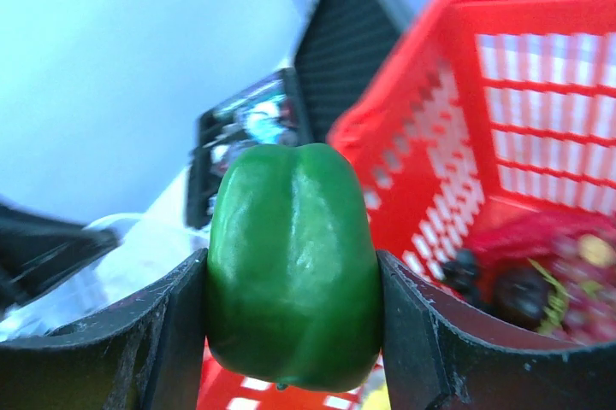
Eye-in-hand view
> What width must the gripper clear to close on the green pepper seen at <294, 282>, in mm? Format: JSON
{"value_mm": 56}
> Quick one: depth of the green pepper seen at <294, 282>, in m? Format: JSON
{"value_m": 0.116}
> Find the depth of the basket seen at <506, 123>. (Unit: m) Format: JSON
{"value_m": 0.331}
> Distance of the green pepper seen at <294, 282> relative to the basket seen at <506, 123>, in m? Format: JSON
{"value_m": 0.300}
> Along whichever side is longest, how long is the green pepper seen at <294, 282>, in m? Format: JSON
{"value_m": 0.080}
